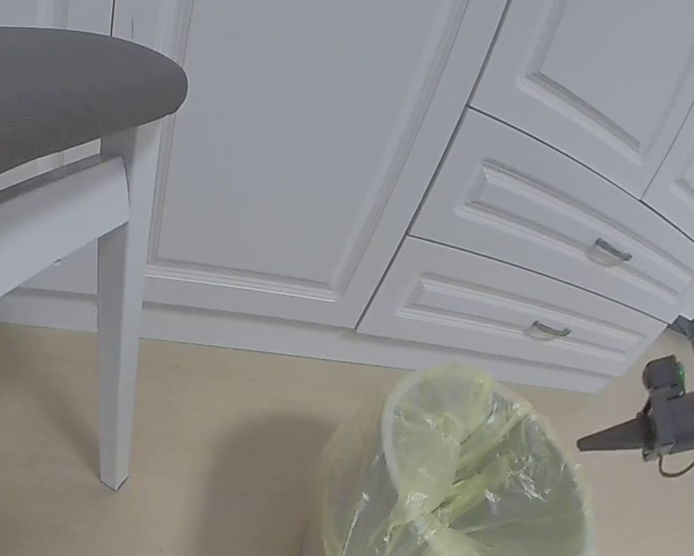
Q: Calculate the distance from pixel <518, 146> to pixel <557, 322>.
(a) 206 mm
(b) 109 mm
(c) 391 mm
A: c
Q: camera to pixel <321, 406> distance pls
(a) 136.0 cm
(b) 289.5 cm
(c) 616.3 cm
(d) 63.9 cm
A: d
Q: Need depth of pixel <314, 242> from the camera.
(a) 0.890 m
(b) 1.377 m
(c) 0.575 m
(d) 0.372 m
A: c
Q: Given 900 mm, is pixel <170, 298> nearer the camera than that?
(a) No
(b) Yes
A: b
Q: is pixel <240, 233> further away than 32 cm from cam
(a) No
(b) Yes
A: b
